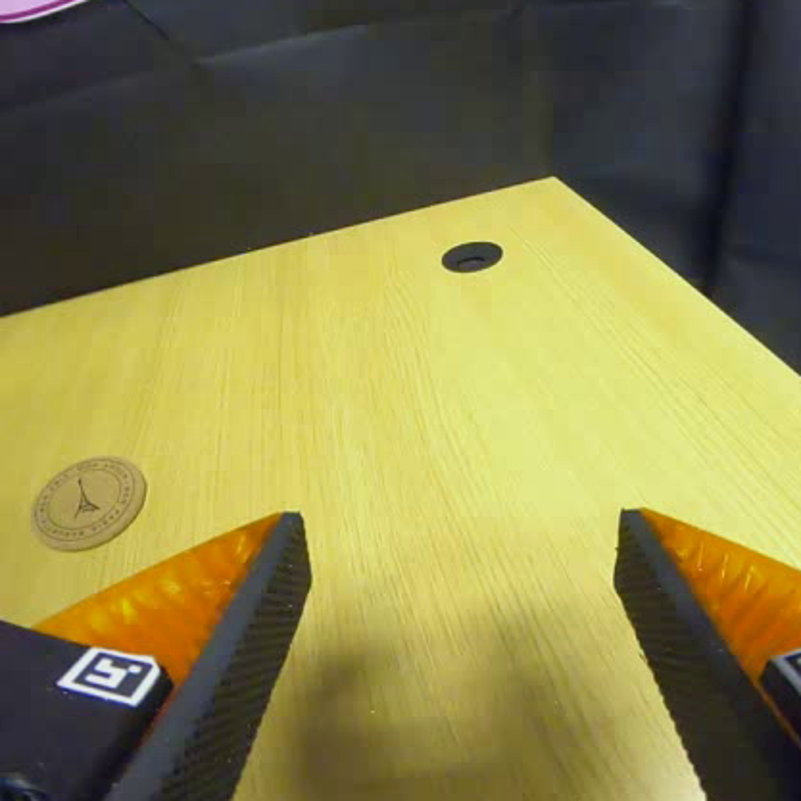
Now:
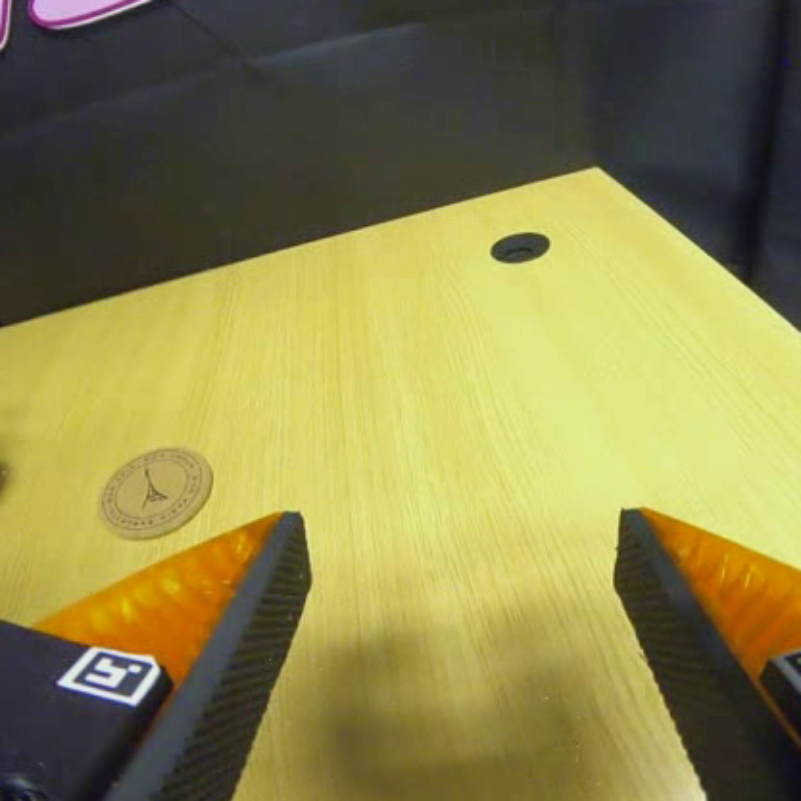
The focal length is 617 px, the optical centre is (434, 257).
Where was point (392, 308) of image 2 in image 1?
[337, 316]
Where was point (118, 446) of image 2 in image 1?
[52, 456]
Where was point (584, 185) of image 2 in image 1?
[540, 194]
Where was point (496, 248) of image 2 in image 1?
[447, 257]
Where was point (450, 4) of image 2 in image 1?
[405, 5]
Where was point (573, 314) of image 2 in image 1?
[526, 324]
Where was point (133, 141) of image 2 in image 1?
[78, 141]
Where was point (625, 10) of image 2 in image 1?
[584, 15]
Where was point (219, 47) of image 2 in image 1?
[168, 45]
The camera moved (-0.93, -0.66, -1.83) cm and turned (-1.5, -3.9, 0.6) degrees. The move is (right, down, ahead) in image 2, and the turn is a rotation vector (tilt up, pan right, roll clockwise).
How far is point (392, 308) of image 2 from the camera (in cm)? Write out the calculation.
Match in image 1: (337, 316)
Lens distortion: too large to triangulate
Estimated depth ≈ 50.4 cm
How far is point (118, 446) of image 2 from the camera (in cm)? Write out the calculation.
Match in image 1: (52, 456)
Lens distortion: too large to triangulate
Estimated depth ≈ 39.5 cm
